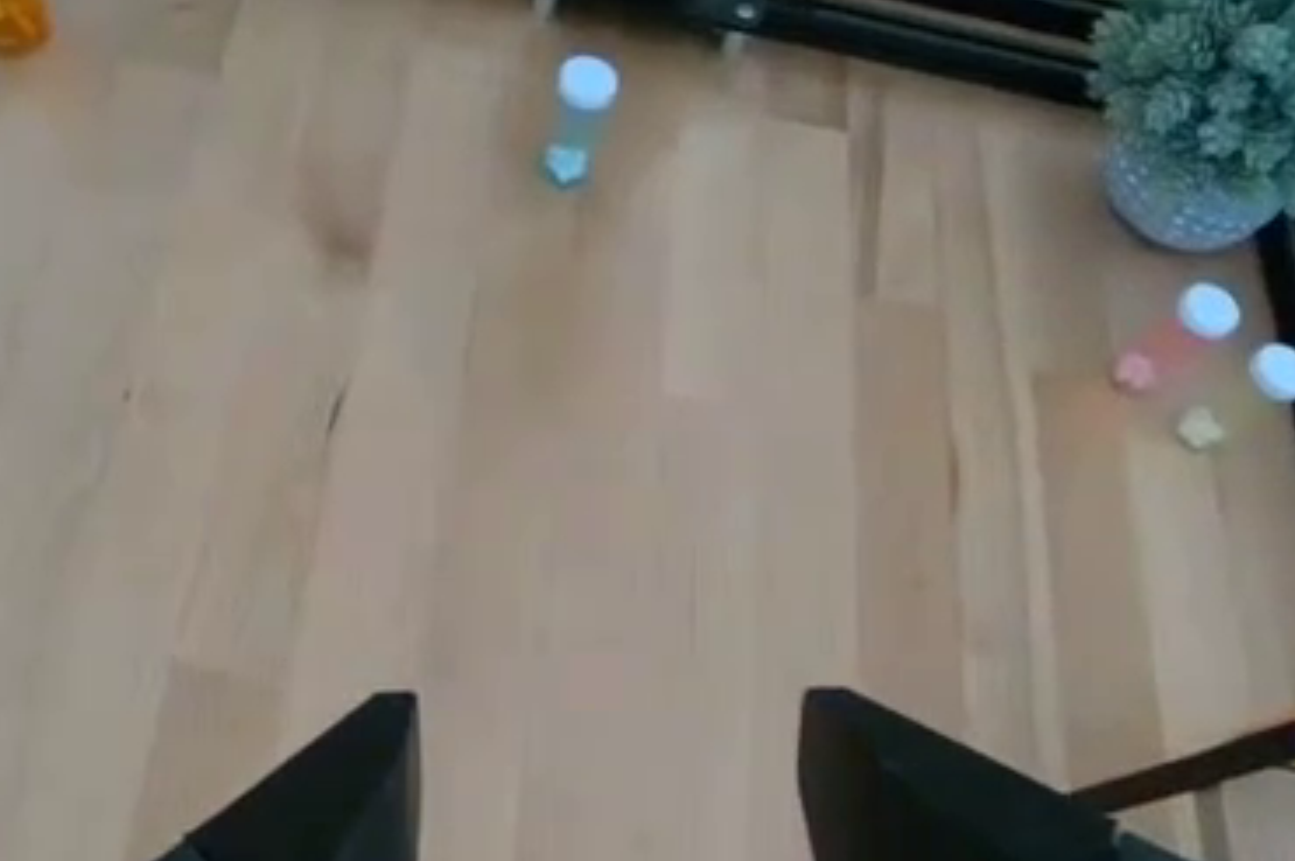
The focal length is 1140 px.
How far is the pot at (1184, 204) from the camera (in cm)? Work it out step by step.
Actual size ~ 7.6 cm
Edges: (1105, 180), (1249, 233)
Size in the image = sqrt((1249 - 1105)**2 + (233 - 180)**2) = 153 px
Distance from the camera = focal length * actual size / size in the image = 1140 * 7.6 / 153 = 56.6 cm
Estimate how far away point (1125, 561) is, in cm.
52.9
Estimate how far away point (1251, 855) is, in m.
0.32
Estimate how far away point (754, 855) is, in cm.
44.7
